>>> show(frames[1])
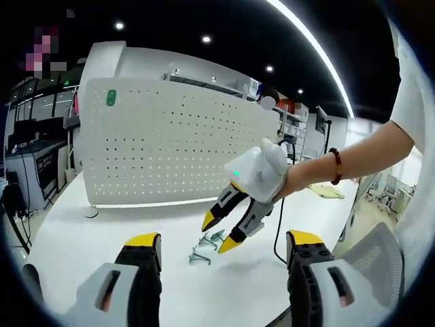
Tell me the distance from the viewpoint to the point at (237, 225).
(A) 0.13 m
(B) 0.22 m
(B) 0.22 m

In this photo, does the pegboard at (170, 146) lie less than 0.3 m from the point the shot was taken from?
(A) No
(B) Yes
(A) No

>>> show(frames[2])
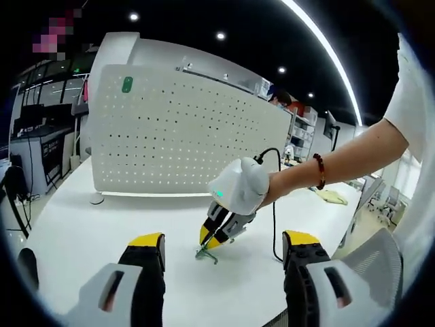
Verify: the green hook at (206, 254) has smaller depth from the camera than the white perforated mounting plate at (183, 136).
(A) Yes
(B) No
(A) Yes

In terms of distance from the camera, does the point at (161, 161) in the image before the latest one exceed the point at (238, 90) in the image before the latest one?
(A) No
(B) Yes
(A) No

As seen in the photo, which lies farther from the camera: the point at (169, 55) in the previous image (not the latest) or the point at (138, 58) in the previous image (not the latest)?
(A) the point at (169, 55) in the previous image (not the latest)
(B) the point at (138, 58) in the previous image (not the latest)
(A) the point at (169, 55) in the previous image (not the latest)

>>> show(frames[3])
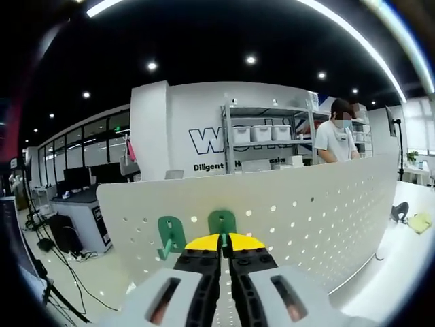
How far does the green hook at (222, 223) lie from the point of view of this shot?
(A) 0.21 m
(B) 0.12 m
(B) 0.12 m

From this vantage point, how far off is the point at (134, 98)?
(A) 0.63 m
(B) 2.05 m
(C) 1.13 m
(B) 2.05 m

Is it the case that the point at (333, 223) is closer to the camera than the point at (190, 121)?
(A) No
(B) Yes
(B) Yes

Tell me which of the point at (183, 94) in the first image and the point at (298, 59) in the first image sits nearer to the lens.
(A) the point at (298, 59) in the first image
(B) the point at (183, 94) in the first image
(B) the point at (183, 94) in the first image

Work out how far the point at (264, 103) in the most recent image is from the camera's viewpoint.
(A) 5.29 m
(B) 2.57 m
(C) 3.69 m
(B) 2.57 m

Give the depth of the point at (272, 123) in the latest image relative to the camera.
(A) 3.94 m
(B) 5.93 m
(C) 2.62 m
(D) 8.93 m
(C) 2.62 m

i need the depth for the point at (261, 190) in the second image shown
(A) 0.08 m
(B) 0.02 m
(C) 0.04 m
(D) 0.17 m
(D) 0.17 m

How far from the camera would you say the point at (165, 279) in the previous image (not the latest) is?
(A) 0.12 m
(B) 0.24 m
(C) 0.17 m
(C) 0.17 m

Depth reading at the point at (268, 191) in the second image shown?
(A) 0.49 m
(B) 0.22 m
(B) 0.22 m

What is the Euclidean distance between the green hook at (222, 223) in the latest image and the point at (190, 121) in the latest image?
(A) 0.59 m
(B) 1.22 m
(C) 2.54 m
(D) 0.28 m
(C) 2.54 m

